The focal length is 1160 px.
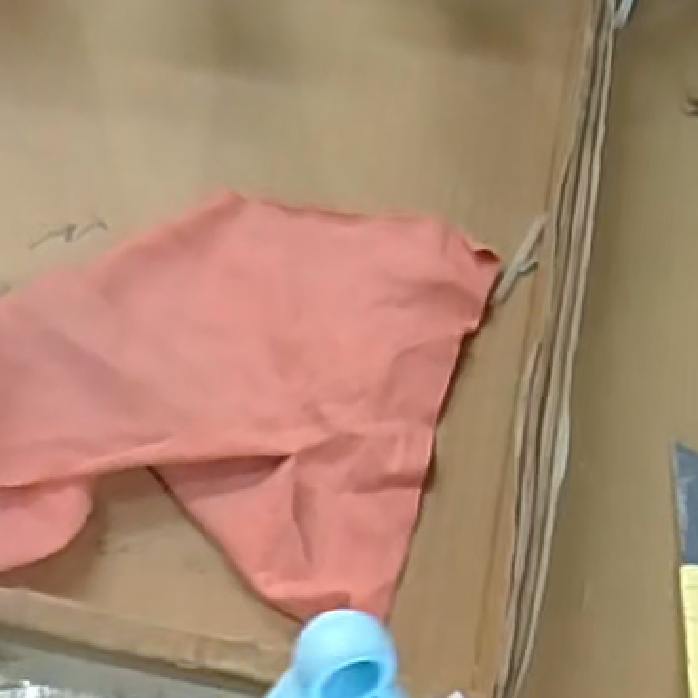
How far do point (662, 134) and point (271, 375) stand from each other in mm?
192

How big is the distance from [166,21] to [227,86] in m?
0.05

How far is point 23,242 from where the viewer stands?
472 mm

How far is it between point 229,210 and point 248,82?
6.6 centimetres

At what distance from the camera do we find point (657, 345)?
1.462 feet

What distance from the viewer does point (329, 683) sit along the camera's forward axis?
0.447ft

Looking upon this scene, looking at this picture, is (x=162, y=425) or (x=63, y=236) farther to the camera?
(x=63, y=236)

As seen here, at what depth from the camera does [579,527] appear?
0.42m

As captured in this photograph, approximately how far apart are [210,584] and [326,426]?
7.1 centimetres

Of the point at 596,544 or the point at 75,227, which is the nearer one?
the point at 596,544

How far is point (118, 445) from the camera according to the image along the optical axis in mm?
407

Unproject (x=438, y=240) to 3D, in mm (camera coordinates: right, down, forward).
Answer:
(35, -43, 462)

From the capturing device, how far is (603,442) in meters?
0.43

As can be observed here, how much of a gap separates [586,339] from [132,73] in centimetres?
22.7

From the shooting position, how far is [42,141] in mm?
494

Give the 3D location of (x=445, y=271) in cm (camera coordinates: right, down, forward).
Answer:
(3.8, -3.0, 45.7)

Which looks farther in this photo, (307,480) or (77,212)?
(77,212)

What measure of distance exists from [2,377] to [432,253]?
0.17 meters

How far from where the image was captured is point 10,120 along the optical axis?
19.64 inches

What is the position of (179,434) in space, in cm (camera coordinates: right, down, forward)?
(-6.0, 3.0, 40.7)

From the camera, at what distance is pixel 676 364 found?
0.44m
